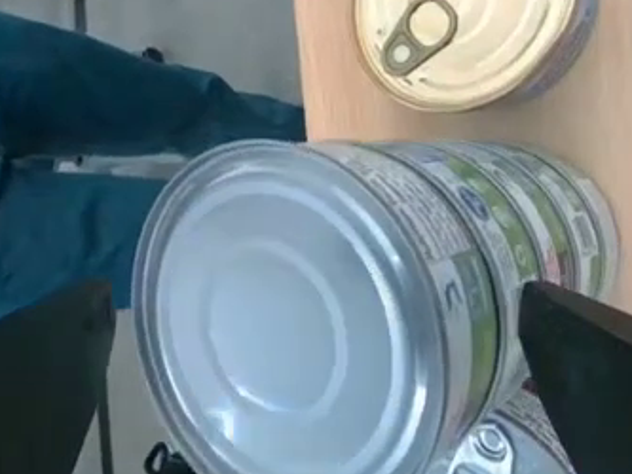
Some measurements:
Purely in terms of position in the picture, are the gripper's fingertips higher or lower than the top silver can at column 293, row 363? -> Higher
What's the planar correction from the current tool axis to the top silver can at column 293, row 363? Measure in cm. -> Left 1 cm, down 2 cm
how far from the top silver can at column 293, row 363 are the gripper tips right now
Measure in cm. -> Approx. 2 cm
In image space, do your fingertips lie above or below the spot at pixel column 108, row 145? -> Below
